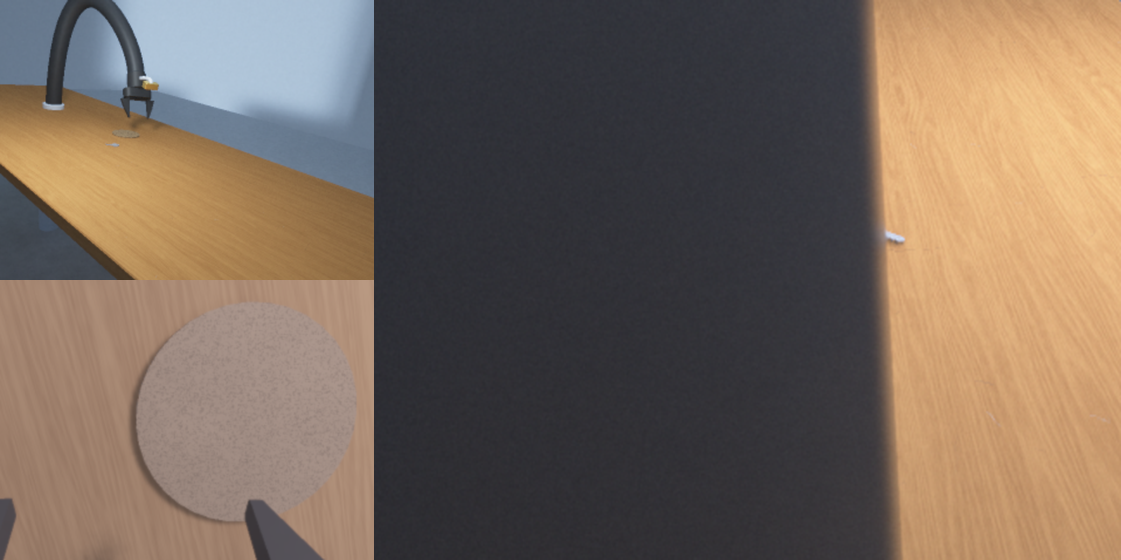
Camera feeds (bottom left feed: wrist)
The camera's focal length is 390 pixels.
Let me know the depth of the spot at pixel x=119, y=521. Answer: The spot at pixel x=119, y=521 has a depth from the camera of 18.6 cm.
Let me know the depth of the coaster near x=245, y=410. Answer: The coaster near x=245, y=410 has a depth from the camera of 18.3 cm.
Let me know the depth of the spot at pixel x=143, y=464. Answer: The spot at pixel x=143, y=464 has a depth from the camera of 18.3 cm.
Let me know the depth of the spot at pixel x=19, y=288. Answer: The spot at pixel x=19, y=288 has a depth from the camera of 16.0 cm.
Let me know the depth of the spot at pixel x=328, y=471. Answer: The spot at pixel x=328, y=471 has a depth from the camera of 19.6 cm.
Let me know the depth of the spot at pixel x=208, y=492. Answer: The spot at pixel x=208, y=492 has a depth from the camera of 18.7 cm.
